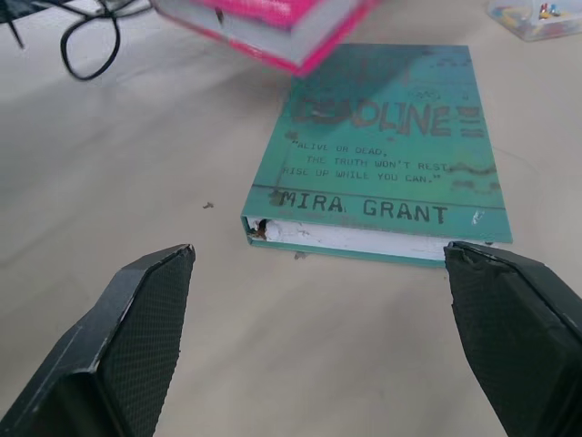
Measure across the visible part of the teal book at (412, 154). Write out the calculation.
Physical size ≈ 15.5 cm
Edges: (265, 150), (493, 157)
Apparent size = sqrt((493 - 265)^2 + (157 - 150)^2) = 228 px
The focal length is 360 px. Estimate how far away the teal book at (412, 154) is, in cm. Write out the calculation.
Depth = focal length * physical size / apparent size = 360 * 15.5 / 228 = 24.5 cm
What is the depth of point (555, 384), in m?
0.059
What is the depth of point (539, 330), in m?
0.062
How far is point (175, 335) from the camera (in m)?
0.086
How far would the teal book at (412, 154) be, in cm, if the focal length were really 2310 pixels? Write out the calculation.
Depth = focal length * physical size / apparent size = 2310 * 15.5 / 228 = 157.0 cm
